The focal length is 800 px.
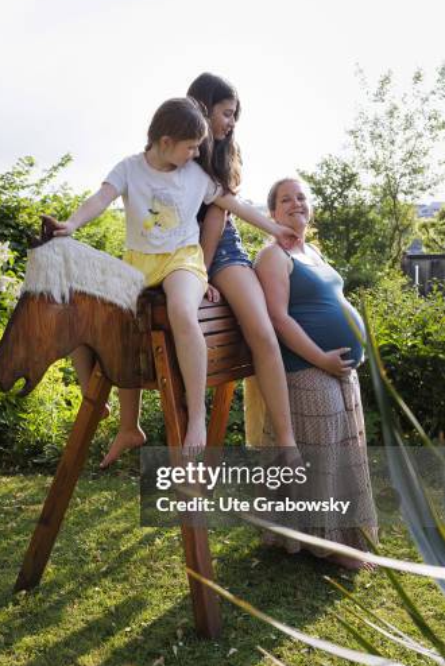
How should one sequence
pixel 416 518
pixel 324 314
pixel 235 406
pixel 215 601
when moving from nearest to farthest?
pixel 416 518
pixel 215 601
pixel 324 314
pixel 235 406

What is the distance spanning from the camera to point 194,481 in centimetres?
305

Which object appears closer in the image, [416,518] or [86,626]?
[416,518]

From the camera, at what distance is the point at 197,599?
10.4ft

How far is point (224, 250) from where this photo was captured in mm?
3793

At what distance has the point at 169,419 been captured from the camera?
322 cm

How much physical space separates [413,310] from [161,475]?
3.01 meters

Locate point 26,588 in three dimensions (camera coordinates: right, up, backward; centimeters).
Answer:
(-90, -117, -364)

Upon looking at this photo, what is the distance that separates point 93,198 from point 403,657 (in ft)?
7.24

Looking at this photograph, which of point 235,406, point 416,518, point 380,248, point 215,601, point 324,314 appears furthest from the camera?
point 380,248

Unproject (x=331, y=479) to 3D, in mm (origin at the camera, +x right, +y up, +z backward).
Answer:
(529, -713, -3913)

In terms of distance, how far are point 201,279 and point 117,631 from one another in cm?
150

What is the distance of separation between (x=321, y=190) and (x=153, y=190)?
22.2 metres

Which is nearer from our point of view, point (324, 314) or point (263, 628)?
point (263, 628)

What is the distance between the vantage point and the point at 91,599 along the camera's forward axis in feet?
11.7

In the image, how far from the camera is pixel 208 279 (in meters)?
3.73

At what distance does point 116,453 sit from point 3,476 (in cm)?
199

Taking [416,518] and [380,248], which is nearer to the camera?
[416,518]

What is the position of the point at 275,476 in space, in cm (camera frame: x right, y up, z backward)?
(26, -70, -391)

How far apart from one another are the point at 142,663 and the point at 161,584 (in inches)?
30.7

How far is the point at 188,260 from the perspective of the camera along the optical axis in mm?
3393

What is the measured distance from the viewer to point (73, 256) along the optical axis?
10.4 feet

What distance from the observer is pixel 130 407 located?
3.69 m
